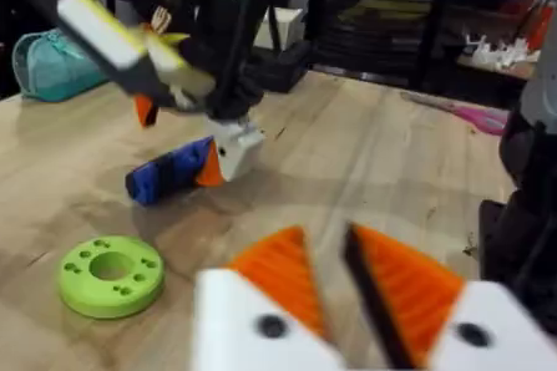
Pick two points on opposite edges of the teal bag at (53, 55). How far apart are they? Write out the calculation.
Real size: about 10.7 cm
Endpoints: (45, 31), (68, 98)
Size in the image = sqrt((68 - 45)^2 + (98 - 31)^2) = 71 px
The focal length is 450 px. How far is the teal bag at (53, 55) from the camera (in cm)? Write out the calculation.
Depth = focal length * real size / size in the image = 450 * 10.7 / 71 = 67.8 cm
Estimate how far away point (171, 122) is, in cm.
68.7
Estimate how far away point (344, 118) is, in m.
0.749
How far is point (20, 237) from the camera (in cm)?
44.1
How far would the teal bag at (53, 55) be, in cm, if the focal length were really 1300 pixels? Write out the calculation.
Depth = focal length * real size / size in the image = 1300 * 10.7 / 71 = 195.9 cm
